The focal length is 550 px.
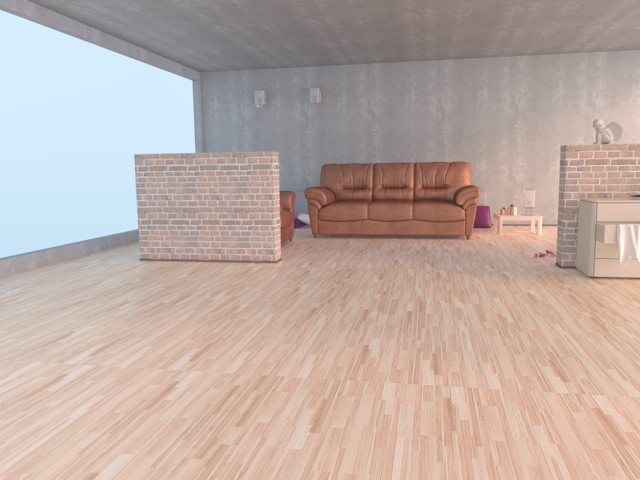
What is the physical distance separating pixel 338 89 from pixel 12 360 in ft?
22.5

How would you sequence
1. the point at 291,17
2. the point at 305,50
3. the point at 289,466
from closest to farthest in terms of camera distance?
the point at 289,466 < the point at 291,17 < the point at 305,50

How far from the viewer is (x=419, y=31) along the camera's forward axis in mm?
6502

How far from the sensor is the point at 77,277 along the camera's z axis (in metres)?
4.71

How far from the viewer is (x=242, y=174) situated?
5.25 meters

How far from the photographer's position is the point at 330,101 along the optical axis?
28.3ft

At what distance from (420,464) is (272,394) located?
2.38 ft

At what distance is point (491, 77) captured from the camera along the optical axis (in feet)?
26.7

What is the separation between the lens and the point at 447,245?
6292mm

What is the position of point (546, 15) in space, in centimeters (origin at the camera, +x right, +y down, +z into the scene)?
(241, -239, 591)

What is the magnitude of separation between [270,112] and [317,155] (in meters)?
1.03

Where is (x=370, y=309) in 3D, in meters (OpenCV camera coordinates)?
(0.32, 0.44, 3.50)

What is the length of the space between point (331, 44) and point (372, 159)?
2.09 meters

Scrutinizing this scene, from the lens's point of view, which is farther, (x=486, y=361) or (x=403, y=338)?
(x=403, y=338)

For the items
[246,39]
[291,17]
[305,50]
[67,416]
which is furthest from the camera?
[305,50]

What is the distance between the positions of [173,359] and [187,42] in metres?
5.29

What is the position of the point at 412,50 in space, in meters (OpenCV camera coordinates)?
(1.25, -2.58, 7.53)

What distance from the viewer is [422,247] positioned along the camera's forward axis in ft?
20.3

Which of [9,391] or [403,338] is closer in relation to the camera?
[9,391]

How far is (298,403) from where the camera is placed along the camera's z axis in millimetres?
2110

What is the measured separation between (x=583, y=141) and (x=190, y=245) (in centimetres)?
588

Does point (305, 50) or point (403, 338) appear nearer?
point (403, 338)

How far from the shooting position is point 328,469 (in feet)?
5.39
